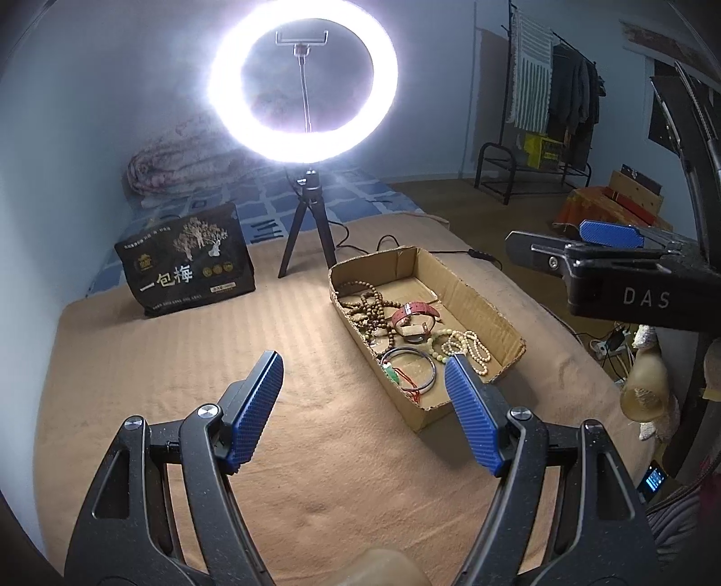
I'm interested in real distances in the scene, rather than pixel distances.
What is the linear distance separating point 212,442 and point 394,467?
0.250 metres

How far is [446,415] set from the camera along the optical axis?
0.294 metres

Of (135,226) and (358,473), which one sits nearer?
(358,473)

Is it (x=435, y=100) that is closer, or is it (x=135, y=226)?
(x=135, y=226)

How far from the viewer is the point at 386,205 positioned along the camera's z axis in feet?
2.583

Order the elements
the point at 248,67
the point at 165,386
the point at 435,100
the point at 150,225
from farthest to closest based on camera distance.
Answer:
the point at 435,100
the point at 150,225
the point at 165,386
the point at 248,67

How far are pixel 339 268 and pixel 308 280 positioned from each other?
9.7 centimetres

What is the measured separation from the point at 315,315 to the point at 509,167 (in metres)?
1.802

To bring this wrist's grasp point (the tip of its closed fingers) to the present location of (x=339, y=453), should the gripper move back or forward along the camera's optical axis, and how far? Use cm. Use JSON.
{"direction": "forward", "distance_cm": 13.0}

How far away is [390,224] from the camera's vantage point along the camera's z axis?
65.9 cm

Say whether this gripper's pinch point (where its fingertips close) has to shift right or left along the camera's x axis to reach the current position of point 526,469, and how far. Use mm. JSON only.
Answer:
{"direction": "right", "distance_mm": 42}

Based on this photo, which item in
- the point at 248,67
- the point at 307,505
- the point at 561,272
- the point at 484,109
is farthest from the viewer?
the point at 484,109

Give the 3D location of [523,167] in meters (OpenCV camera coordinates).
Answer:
(1.200, -0.859, 1.669)

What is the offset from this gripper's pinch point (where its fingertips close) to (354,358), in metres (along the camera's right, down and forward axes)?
(-0.009, 0.064, 0.232)

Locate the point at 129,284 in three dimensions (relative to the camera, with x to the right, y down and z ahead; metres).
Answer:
(-0.406, 0.001, 0.363)

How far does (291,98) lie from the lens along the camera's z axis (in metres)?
0.320

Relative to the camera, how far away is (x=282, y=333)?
39.7 centimetres

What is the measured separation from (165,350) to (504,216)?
179.1cm

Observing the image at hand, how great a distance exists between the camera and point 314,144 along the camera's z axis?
0.364 meters

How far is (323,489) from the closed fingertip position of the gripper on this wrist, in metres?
0.204

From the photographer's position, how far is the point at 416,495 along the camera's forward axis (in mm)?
221

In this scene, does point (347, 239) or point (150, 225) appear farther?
point (150, 225)

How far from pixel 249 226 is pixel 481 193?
5.634ft

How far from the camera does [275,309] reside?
1.438 feet

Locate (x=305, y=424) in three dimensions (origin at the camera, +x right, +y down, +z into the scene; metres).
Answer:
(-0.064, 0.161, 0.287)

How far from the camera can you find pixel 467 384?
92mm

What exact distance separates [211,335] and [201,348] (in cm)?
2.8
